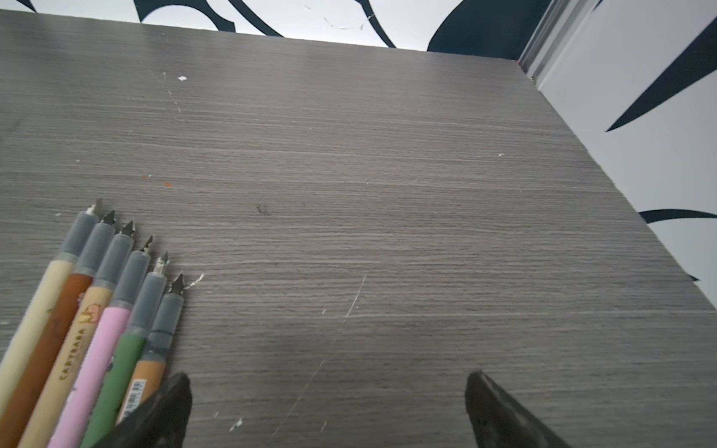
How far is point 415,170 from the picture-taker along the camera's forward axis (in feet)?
0.801

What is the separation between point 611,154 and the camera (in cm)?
34.1

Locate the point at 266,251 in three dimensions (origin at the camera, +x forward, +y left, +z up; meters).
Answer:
(0.175, 0.059, -0.017)

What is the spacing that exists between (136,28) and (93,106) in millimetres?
171

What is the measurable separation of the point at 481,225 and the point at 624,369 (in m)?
0.106

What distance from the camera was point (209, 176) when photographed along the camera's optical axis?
204mm

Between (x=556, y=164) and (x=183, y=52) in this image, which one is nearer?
(x=556, y=164)

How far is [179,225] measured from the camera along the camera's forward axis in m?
0.176

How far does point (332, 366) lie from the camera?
0.144 meters

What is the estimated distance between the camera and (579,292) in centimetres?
19.8

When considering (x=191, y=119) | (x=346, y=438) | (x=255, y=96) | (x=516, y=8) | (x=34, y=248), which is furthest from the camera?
(x=516, y=8)

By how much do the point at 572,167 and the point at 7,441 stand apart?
40.6 cm

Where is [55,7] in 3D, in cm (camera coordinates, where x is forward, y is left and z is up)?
(32.0, 37.6, 25.1)

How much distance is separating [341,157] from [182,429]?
20.0cm

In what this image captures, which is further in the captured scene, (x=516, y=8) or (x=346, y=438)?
(x=516, y=8)

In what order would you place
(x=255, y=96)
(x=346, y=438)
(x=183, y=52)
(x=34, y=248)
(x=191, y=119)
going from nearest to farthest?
1. (x=346, y=438)
2. (x=34, y=248)
3. (x=191, y=119)
4. (x=255, y=96)
5. (x=183, y=52)

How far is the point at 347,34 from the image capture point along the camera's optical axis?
0.384 metres

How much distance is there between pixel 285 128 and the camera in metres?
0.251

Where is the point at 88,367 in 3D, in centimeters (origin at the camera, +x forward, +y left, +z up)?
(11.6, 12.0, -5.9)

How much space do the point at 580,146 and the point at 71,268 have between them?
16.81 inches

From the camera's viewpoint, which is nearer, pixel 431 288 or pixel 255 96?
pixel 431 288

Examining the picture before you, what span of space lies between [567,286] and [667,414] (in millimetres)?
70

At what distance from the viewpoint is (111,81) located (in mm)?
256
